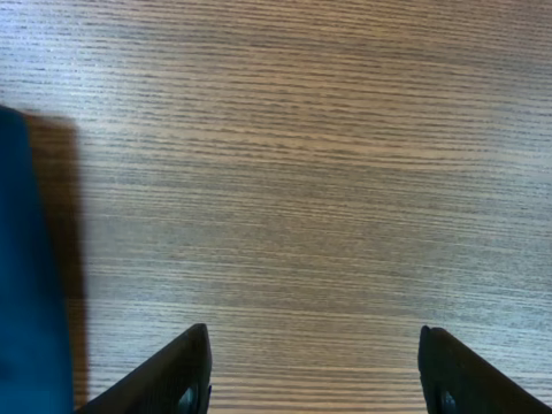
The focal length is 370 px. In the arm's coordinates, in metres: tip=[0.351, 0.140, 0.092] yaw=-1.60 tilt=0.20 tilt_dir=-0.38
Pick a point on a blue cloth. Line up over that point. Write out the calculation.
Blue cloth: at (13, 329)
Going straight down, the gripper lands at: (310, 226)
Gap right in the image ≈ -0.152 m
Gap up in the image ≈ -0.049 m
Image right, in the arm's axes = (cos(yaw), sin(yaw)) = (cos(-1.60), sin(-1.60)) = (-0.029, -1.000)
Image up, in the arm's axes = (-sin(yaw), cos(yaw)) = (1.000, -0.029)
Move = gap right · image right + gap up · image up = -0.152 · (-0.029, -1.000) + (-0.049) · (1.000, -0.029) = (-0.045, 0.153) m
Target = tip + move = (0.351, 0.140) + (-0.045, 0.153) = (0.306, 0.293) m
Length of the move = √((-0.045)² + 0.153²) = 0.159 m
Lined up already (within 0.02 m)? 0.159 ≥ 0.02, so no
